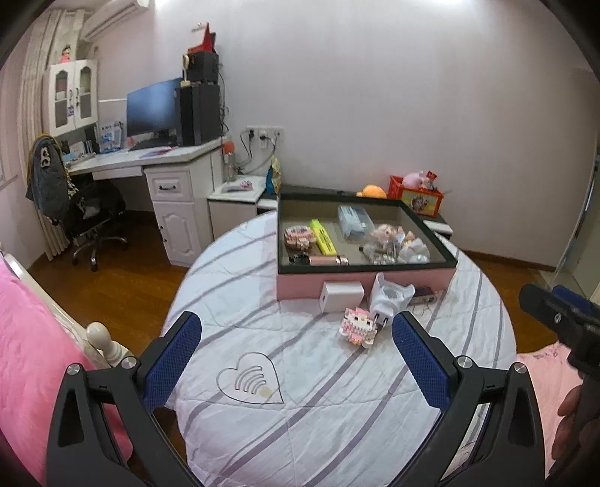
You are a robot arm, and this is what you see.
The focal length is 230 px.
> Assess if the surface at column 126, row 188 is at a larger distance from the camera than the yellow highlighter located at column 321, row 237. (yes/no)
Yes
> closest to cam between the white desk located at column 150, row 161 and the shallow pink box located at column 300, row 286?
The shallow pink box
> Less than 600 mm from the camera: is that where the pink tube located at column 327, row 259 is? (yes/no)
Yes
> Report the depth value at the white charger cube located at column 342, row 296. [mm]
276 mm
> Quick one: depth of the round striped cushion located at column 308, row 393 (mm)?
195 mm
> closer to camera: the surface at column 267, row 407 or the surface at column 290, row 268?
The surface at column 267, row 407
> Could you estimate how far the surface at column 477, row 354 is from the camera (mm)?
214 mm
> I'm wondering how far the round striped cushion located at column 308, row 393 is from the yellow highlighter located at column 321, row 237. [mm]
265 mm
